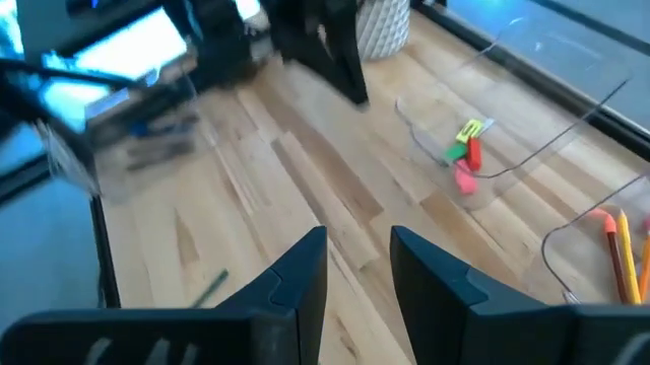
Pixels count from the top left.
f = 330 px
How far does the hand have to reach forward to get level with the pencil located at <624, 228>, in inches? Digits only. 10.1
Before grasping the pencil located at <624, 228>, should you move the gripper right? yes
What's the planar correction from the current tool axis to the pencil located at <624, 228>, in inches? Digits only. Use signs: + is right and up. 13.5, -5.3
